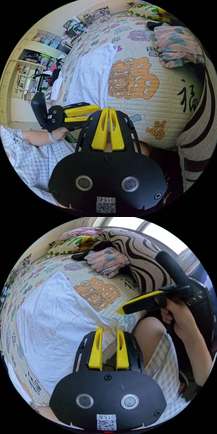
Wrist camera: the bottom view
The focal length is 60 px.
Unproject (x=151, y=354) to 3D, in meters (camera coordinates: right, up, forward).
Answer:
(0.112, -0.072, 0.138)

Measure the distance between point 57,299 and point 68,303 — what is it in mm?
52

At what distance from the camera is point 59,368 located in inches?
4.55

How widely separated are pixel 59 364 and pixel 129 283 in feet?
1.532

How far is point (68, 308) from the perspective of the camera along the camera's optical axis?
158 mm

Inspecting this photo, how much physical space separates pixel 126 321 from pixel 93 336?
0.489 feet

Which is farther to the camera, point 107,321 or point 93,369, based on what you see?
point 107,321

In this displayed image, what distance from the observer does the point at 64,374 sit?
118mm

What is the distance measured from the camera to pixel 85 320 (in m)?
0.167

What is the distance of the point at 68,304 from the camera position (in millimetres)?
159

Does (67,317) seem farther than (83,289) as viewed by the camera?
No

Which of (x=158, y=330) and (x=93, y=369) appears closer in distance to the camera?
(x=93, y=369)

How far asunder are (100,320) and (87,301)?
91 millimetres

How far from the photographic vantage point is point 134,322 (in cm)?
23.2

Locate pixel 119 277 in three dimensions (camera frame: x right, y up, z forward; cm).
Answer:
(6.3, 29.9, 30.3)

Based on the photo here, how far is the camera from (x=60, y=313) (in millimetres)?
149

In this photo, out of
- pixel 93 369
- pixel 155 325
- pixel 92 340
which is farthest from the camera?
pixel 155 325

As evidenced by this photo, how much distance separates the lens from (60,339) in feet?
0.445

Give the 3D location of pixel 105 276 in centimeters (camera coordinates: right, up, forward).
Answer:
(-1.7, 26.7, 26.5)

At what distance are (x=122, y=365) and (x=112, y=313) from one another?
175 millimetres

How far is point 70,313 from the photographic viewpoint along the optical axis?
15.7cm

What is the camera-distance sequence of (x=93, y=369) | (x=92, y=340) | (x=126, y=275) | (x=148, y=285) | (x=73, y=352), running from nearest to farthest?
1. (x=93, y=369)
2. (x=92, y=340)
3. (x=73, y=352)
4. (x=148, y=285)
5. (x=126, y=275)

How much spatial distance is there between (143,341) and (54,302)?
0.987 ft
